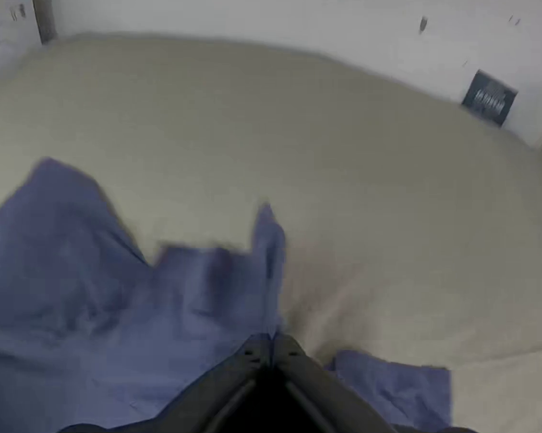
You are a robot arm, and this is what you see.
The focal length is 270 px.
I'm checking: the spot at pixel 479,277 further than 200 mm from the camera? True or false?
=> true
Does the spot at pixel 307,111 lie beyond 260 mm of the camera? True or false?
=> true
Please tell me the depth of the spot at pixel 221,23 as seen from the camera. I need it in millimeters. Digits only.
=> 772
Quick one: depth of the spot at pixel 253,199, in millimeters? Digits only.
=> 324
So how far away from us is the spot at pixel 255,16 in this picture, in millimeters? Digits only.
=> 729
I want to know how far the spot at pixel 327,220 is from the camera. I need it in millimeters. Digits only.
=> 316
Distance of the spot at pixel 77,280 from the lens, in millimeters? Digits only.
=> 222
